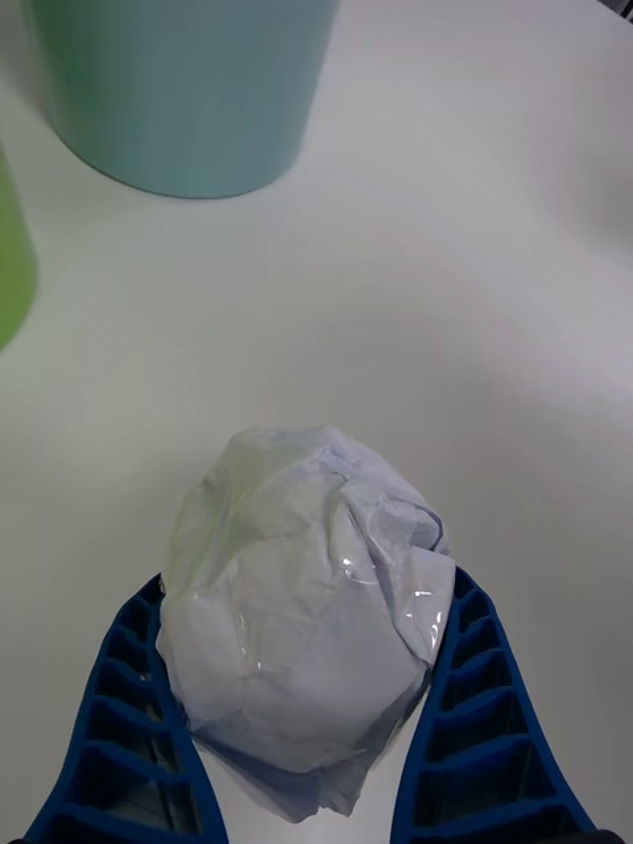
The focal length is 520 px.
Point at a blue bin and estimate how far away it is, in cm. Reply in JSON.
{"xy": [185, 92], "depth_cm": 23.2}
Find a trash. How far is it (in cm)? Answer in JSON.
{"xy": [306, 602], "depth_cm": 9.8}
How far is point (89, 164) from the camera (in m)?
0.283
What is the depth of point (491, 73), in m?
0.421
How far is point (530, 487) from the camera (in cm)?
25.8
